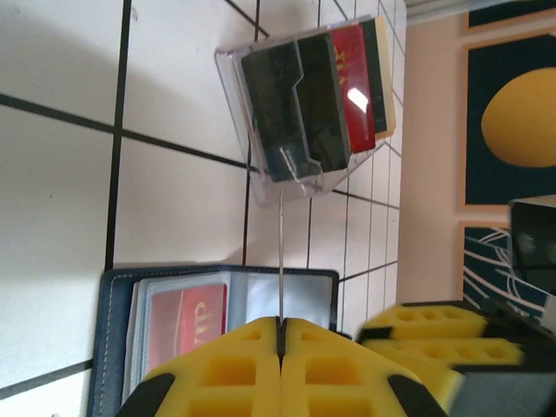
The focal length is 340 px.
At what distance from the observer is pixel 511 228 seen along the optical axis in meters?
0.18

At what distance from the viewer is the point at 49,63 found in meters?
0.13

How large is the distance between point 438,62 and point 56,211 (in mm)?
767

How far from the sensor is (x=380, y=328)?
0.16 meters

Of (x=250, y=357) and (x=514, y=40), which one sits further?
(x=514, y=40)

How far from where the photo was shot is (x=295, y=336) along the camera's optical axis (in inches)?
3.12

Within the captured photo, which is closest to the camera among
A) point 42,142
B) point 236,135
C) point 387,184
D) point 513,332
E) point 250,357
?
point 250,357

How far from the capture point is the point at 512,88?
0.63 meters

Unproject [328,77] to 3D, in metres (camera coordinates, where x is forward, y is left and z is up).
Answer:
(0.211, -0.032, 0.082)

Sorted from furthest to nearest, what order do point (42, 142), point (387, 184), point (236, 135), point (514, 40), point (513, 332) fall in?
point (514, 40)
point (387, 184)
point (236, 135)
point (513, 332)
point (42, 142)

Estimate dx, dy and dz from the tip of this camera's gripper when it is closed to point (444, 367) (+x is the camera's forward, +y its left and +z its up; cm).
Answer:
(3.5, -6.2, -2.5)

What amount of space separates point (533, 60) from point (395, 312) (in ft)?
2.26

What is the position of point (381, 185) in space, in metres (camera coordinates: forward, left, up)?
(0.540, -0.166, 0.039)

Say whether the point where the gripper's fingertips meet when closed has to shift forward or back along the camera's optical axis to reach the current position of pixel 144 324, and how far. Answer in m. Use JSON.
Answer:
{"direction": "forward", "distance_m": 0.063}

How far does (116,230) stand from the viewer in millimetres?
153

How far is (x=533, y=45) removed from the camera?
62.2cm

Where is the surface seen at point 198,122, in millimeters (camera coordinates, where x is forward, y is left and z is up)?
(194, 44, 50)

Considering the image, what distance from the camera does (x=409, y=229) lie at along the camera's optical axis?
0.70 metres

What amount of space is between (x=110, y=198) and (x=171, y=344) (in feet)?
0.25

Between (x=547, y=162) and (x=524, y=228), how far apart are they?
22.29 inches

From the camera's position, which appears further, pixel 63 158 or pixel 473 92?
pixel 473 92

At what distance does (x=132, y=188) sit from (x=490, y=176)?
673mm

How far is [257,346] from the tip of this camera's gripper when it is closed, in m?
0.02

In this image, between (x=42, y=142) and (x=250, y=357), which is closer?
(x=250, y=357)

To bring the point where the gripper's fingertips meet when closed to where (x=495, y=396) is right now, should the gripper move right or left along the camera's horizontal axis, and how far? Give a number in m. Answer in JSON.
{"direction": "right", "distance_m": 0.079}

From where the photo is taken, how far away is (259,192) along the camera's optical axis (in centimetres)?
24.9

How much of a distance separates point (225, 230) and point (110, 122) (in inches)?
3.71
